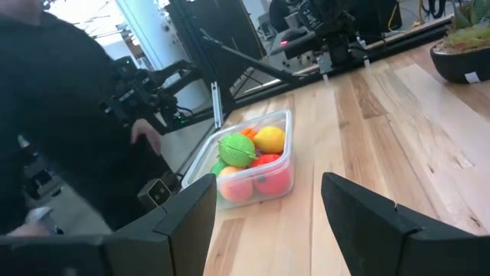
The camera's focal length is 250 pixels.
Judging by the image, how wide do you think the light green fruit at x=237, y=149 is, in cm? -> 5.4 cm
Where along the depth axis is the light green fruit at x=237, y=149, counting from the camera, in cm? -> 36.1 cm
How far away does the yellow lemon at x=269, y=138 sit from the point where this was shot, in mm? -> 382 mm
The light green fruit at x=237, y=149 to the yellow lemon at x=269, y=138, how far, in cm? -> 5.5 cm
